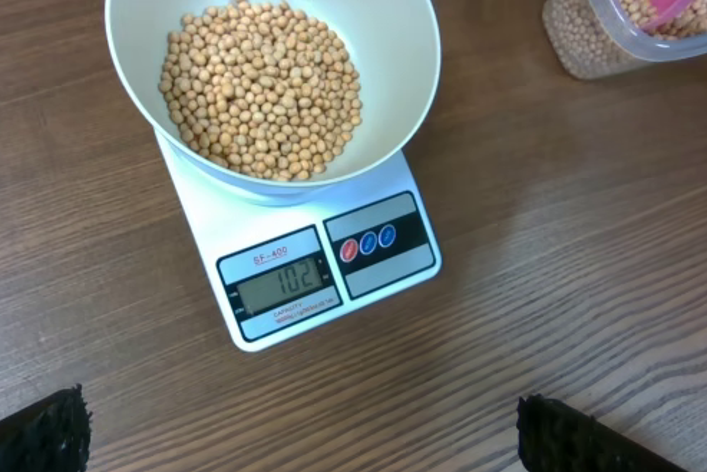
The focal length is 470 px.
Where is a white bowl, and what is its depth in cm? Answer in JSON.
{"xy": [386, 25], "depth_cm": 27.7}
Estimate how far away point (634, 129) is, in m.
0.397
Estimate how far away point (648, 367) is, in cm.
36.0
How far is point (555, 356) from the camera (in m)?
0.345
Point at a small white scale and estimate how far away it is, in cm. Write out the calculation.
Pixel: (309, 258)
Opposite edges: (198, 247), (408, 169)
Apparent size = √((408 − 198)² + (247 − 169)²) = 224 px
Actual size ≈ 14.9 cm
Depth = focal length × actual size / apparent size = 470 × 14.9 / 224 = 31.3 cm
